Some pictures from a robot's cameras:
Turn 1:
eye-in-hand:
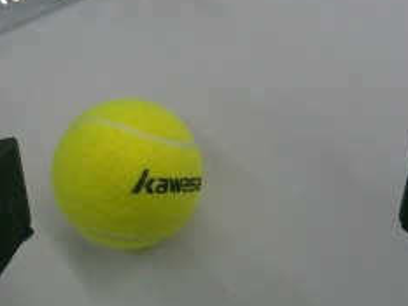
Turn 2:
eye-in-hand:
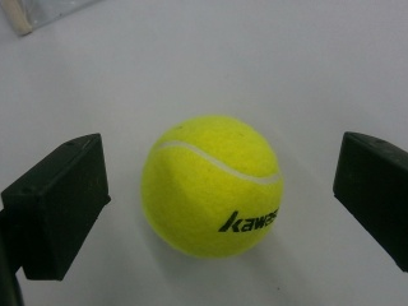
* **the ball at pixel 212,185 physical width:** 6.1 cm
